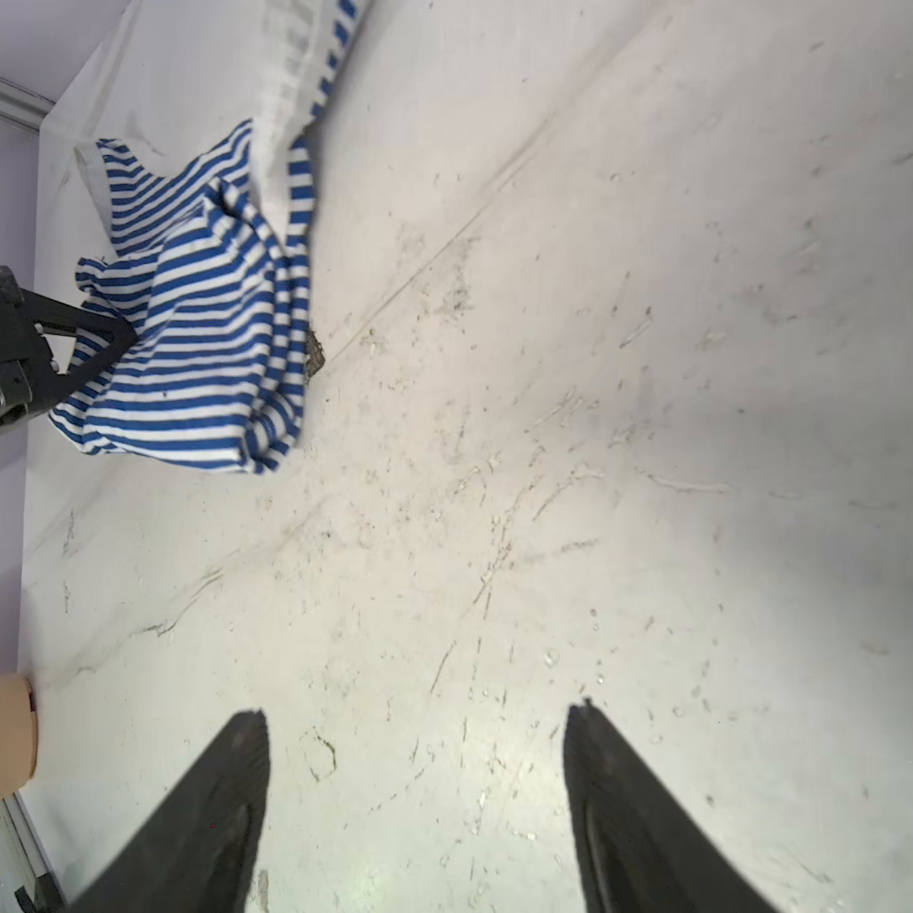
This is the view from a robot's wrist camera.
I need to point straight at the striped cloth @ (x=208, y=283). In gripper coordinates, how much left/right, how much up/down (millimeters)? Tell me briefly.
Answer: Move 113 mm to the left and 37 mm up.
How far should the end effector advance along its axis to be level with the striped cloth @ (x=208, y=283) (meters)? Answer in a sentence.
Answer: Along the tool axis, the striped cloth @ (x=208, y=283) sits beyond the tool tip by 0.225 m.
